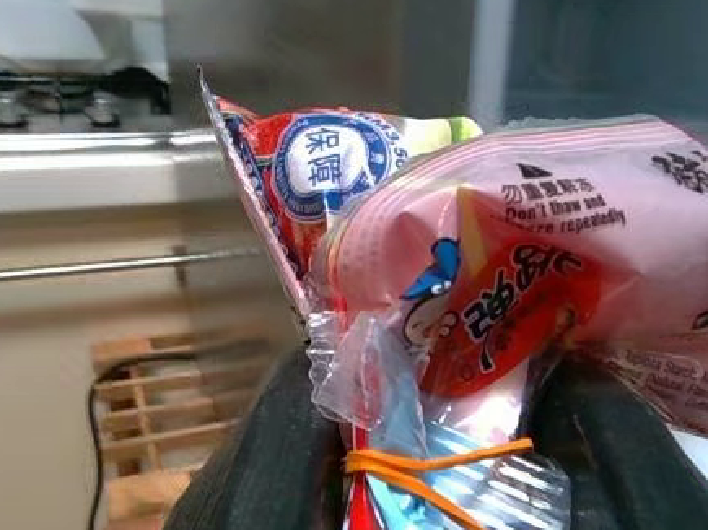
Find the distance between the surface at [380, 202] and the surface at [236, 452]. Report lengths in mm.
About 30 mm.

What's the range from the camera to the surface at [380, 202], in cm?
About 7 cm.

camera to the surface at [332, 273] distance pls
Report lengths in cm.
About 7 cm.

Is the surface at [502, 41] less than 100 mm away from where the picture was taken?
Nope.

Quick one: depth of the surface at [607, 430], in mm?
About 69 mm.

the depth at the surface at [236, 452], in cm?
About 7 cm.

